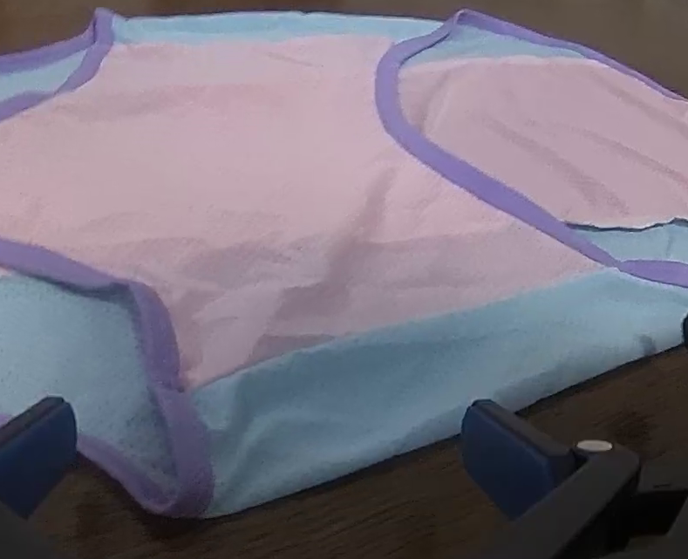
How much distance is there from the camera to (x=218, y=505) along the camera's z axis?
16.1 cm

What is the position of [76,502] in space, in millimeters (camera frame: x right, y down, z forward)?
(-70, 61, 156)

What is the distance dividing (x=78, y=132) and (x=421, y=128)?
0.164 meters

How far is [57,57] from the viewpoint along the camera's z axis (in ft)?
1.042

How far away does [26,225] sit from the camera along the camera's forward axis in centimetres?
22.4

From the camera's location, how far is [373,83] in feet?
1.120

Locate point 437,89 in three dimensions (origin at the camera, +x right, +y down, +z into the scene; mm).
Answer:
(53, -105, 348)

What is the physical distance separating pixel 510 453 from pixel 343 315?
102mm

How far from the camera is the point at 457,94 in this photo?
1.144 feet

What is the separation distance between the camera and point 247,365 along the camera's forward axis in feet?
0.629

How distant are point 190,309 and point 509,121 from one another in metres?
0.211

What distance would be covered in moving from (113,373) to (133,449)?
27 mm

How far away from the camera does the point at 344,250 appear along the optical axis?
23.8cm

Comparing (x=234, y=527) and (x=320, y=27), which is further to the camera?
(x=320, y=27)

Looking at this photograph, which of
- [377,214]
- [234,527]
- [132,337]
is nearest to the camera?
[234,527]

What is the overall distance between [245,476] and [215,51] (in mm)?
256

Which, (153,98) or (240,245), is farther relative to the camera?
(153,98)

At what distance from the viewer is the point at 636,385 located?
0.217 meters

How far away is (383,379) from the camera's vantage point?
200 millimetres

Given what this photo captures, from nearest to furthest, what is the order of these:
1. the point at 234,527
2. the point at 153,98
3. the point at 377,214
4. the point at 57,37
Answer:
the point at 234,527
the point at 377,214
the point at 153,98
the point at 57,37

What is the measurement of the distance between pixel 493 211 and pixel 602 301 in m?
0.060

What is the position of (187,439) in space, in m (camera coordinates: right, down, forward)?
(-0.041, 0.043, 0.166)

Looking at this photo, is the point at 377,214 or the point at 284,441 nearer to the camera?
the point at 284,441
